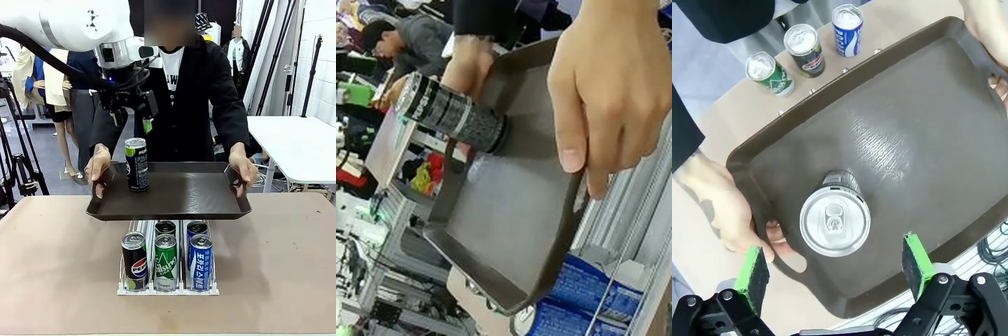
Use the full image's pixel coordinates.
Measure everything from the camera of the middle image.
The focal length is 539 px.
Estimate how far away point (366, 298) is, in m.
2.596
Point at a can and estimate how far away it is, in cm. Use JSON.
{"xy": [450, 112], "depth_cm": 64.9}
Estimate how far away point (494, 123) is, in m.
0.683
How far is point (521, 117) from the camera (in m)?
0.686
